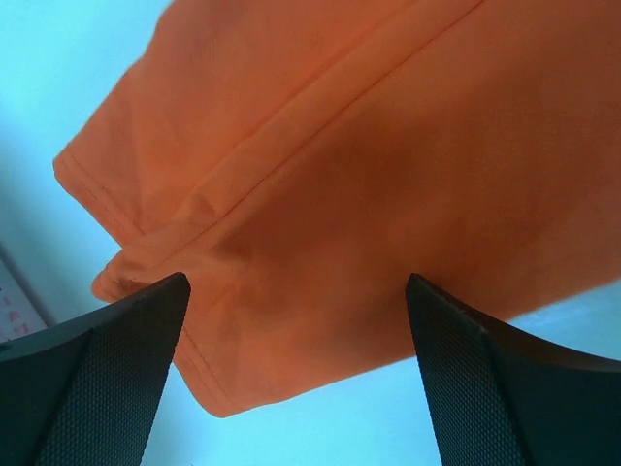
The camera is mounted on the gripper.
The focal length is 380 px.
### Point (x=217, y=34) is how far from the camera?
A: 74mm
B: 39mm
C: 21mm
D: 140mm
D: 140mm

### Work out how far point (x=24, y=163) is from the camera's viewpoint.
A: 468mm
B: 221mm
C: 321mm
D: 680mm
B: 221mm

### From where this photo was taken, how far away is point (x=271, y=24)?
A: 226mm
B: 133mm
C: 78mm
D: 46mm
B: 133mm

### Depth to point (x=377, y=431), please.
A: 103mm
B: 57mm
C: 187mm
C: 187mm

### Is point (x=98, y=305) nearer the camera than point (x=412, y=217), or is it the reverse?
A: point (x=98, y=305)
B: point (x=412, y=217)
B: point (x=412, y=217)

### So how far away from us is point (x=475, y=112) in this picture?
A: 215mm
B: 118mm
B: 118mm

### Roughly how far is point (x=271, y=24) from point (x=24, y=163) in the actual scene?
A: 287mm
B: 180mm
B: 180mm

